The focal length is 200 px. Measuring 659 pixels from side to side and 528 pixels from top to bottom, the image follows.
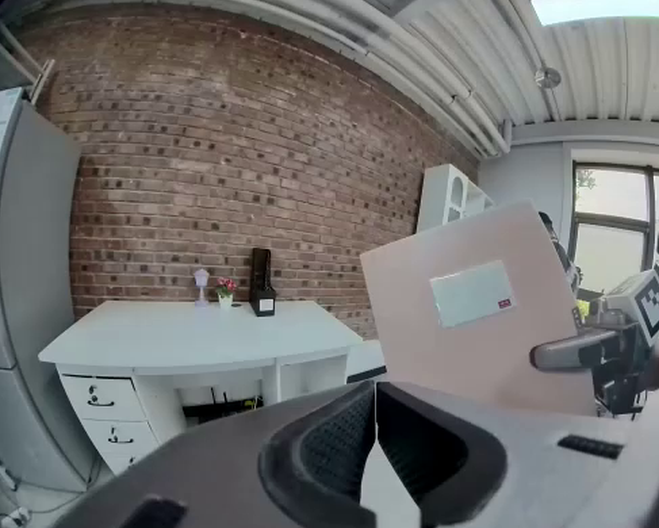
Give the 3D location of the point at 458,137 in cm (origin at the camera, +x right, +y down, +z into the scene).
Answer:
(133.4, -144.7, 180.0)

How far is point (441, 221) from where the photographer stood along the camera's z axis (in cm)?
139.3

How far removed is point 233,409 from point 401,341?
4.459 feet

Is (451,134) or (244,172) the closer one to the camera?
(244,172)

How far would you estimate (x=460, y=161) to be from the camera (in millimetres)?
1874

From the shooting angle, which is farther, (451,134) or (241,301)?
(451,134)

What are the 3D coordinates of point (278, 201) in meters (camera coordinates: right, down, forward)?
(-0.298, -0.360, 1.172)

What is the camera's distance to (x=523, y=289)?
16.9 centimetres

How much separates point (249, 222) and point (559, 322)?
124.0 cm

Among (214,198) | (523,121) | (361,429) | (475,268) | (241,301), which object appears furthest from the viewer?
(523,121)

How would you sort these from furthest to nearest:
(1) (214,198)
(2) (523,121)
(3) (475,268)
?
(2) (523,121)
(1) (214,198)
(3) (475,268)

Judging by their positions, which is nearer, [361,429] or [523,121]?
[361,429]

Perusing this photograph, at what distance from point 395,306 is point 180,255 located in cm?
113.6

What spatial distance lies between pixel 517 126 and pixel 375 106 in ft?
5.93

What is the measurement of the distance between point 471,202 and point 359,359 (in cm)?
180.1

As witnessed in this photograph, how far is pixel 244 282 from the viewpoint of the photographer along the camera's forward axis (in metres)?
1.15

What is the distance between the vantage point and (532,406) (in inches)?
4.83

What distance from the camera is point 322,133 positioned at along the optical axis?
121.2cm

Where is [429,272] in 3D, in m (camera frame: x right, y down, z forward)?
(0.122, 0.009, 0.231)

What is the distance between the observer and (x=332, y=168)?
1279mm

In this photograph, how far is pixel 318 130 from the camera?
1197 millimetres

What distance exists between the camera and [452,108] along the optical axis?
137.1 cm

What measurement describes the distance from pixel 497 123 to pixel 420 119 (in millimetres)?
1171
